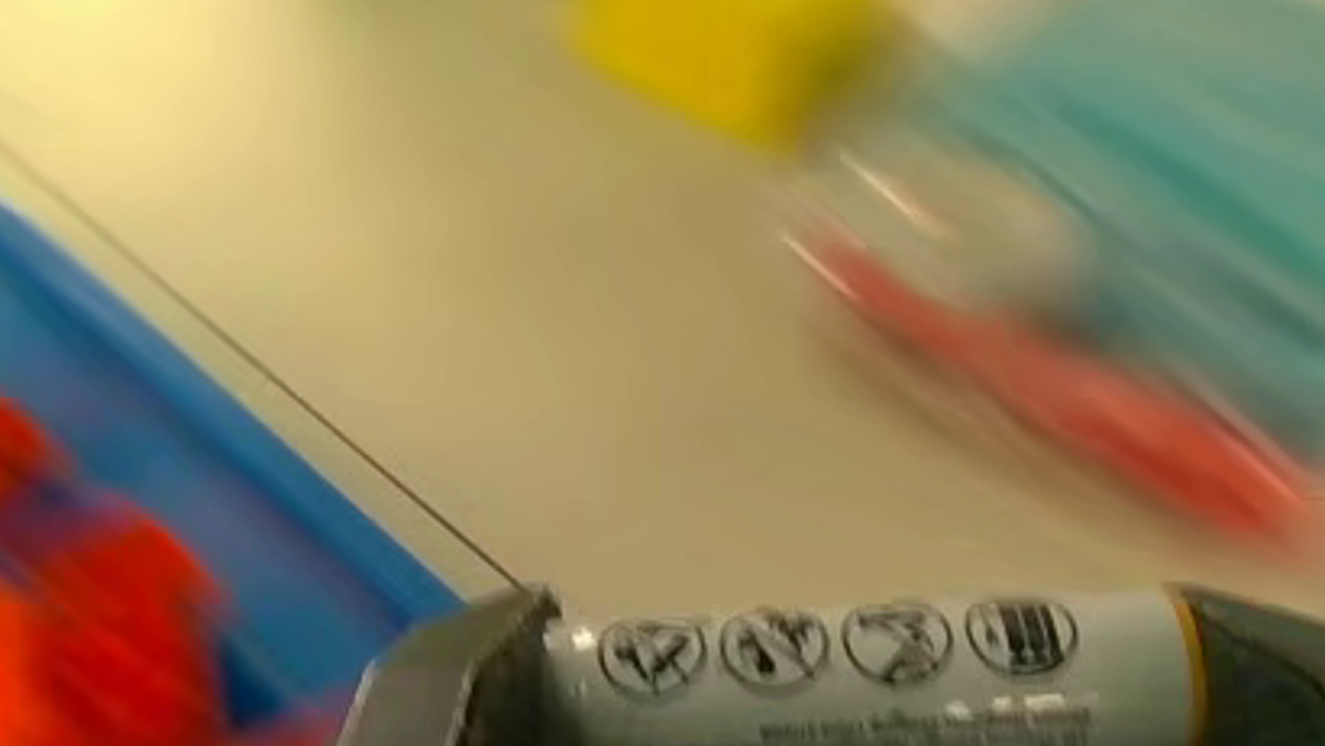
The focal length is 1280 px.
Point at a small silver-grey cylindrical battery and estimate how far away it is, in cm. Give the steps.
Pixel: (1013, 683)
Edges: (556, 709), (1198, 676)
Apparent size = √((1198 - 556)² + (709 - 676)²) = 643 px
Actual size ≈ 4.5 cm
Depth = focal length × actual size / apparent size = 1280 × 4.5 / 643 = 9.0 cm
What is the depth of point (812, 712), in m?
0.091
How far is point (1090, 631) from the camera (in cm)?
9.0
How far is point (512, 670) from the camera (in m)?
0.083
